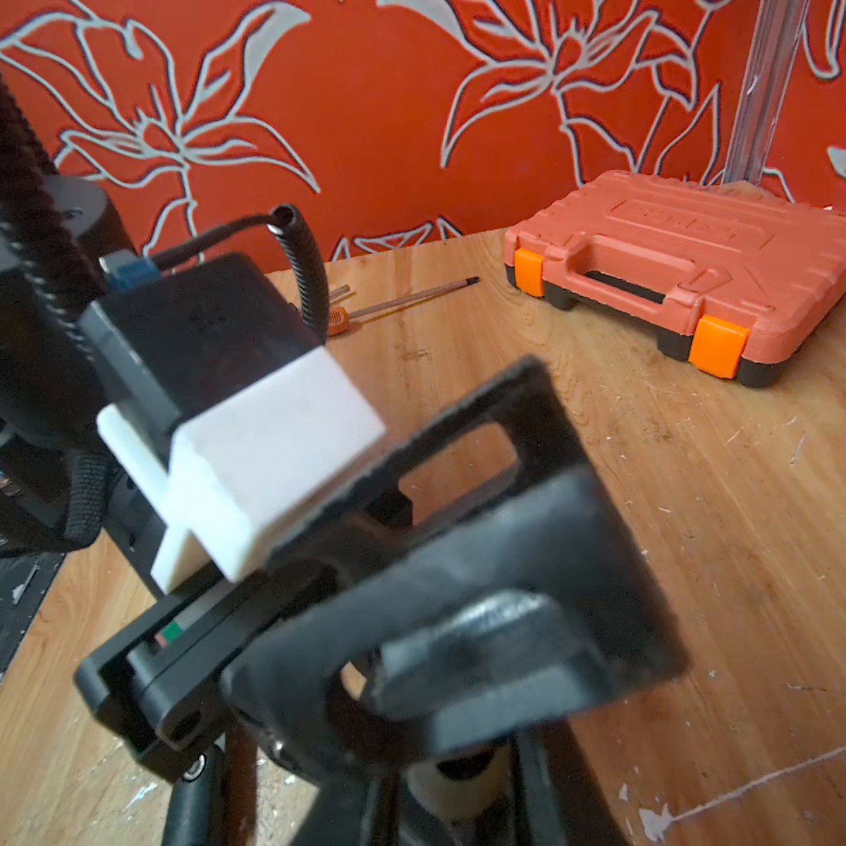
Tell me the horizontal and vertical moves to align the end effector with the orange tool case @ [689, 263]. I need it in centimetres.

18.8cm right, 1.6cm up.

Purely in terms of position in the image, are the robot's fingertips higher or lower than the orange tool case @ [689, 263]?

Lower.

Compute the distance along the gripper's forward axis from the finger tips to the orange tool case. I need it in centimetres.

~34.0cm.

